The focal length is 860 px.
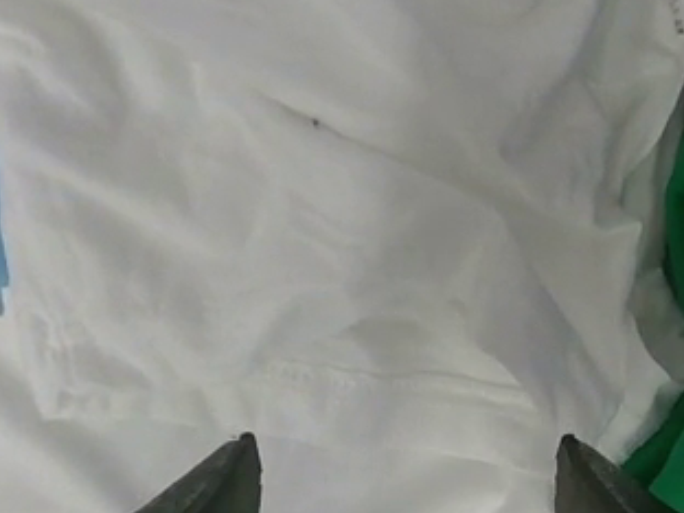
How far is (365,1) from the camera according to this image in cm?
19.3

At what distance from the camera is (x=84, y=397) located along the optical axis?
0.21m

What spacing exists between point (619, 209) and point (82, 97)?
0.12m

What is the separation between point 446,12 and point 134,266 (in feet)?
0.30

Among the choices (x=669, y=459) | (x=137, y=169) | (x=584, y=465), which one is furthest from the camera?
(x=137, y=169)

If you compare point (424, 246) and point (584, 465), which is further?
point (424, 246)

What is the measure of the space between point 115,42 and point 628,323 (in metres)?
0.13

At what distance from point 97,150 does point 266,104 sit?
0.04 meters

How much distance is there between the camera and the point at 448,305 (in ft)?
0.69

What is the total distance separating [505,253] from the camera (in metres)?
0.20

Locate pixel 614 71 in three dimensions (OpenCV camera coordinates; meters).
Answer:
(0.065, -0.044, 0.204)

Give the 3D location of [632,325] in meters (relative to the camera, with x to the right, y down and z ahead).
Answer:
(0.068, 0.016, 0.194)

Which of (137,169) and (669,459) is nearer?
(669,459)

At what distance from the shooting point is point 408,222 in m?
0.21

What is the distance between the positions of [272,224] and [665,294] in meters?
0.10

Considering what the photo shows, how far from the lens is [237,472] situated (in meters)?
0.13

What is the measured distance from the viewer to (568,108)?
0.18 metres

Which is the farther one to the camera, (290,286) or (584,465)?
(290,286)

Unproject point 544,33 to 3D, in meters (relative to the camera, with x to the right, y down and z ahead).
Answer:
(0.042, -0.045, 0.176)

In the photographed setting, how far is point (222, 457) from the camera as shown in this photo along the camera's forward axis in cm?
13.5

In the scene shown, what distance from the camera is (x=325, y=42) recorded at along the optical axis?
0.655 feet

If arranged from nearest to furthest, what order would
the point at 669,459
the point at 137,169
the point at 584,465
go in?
the point at 584,465
the point at 669,459
the point at 137,169

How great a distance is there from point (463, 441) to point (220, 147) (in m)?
0.10
